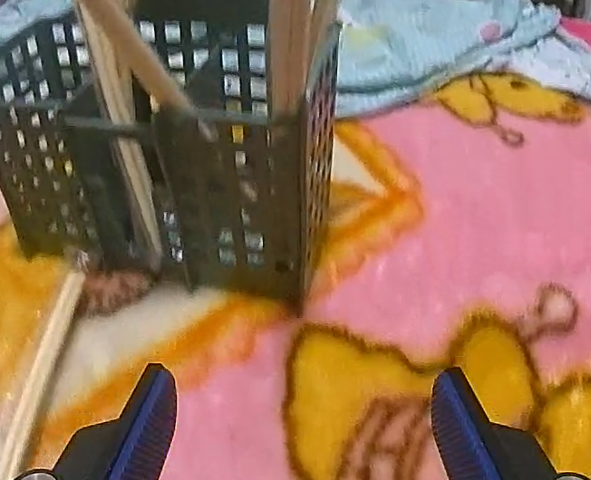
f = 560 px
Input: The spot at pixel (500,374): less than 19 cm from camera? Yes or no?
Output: no
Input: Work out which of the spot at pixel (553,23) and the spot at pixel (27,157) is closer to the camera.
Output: the spot at pixel (27,157)
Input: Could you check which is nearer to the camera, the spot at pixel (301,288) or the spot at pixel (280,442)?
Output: the spot at pixel (280,442)
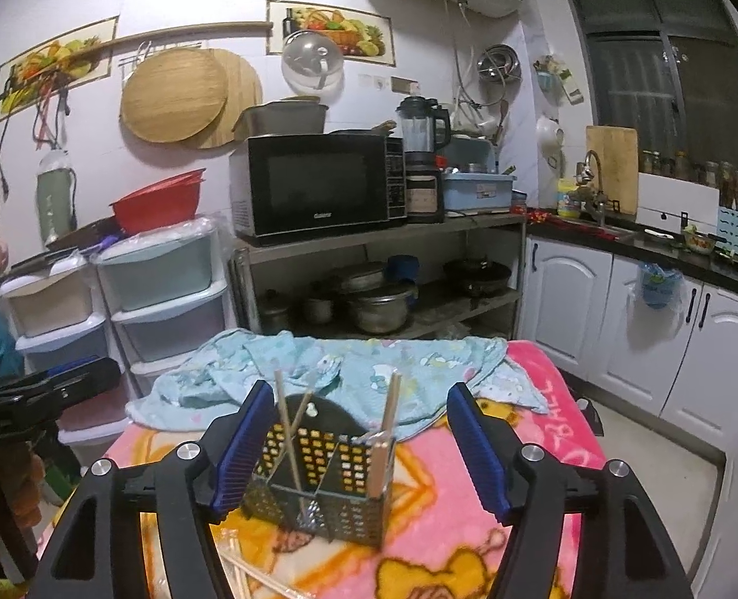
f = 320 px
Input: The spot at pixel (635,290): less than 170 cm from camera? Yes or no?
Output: yes
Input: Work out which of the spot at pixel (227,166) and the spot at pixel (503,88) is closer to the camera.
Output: the spot at pixel (227,166)
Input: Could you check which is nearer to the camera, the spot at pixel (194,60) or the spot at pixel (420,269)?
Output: the spot at pixel (194,60)
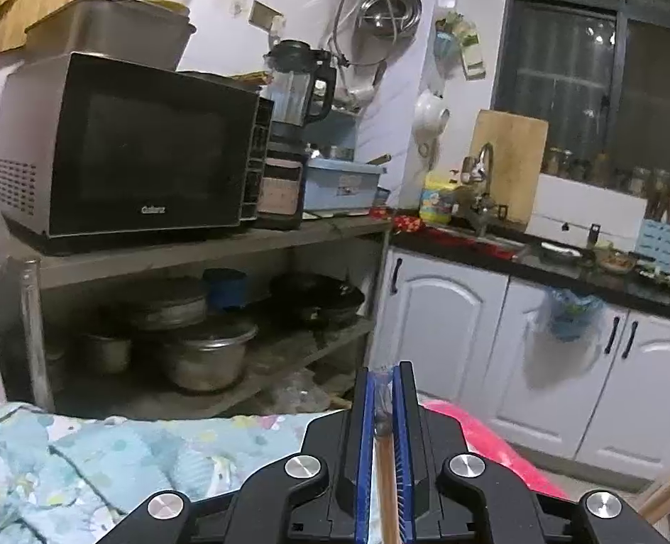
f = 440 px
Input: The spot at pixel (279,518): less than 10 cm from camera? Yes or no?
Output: yes
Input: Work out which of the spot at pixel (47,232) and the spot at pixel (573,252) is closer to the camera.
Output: the spot at pixel (47,232)
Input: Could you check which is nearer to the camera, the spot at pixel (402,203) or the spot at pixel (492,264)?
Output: the spot at pixel (492,264)
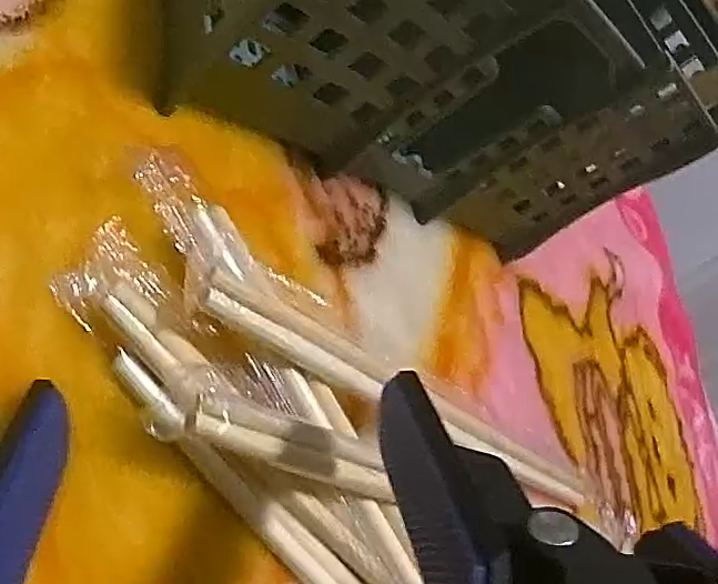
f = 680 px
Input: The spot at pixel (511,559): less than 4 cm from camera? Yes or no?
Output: no
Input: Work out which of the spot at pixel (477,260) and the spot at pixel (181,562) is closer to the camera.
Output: the spot at pixel (181,562)
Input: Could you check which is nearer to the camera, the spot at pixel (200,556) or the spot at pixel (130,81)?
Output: the spot at pixel (200,556)
